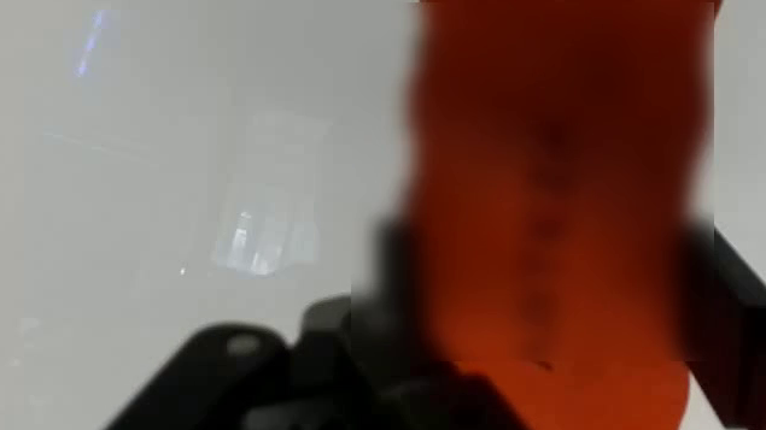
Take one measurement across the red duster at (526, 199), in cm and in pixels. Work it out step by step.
Physical size ≈ 4.9 cm
Edge pixels: (410, 191), (685, 211)
Size in pixels = √((685 - 410)² + (211 - 191)²) = 276 px
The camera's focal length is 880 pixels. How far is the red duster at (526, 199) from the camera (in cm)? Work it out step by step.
Distance = focal length × physical size / size in pixels = 880 × 4.9 / 276 = 15.6 cm
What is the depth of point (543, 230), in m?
0.158
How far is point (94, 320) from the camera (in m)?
0.340
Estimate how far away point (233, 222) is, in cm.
33.0
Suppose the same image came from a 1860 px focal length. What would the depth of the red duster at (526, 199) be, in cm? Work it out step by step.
Distance = focal length × physical size / size in pixels = 1860 × 4.9 / 276 = 33.0 cm
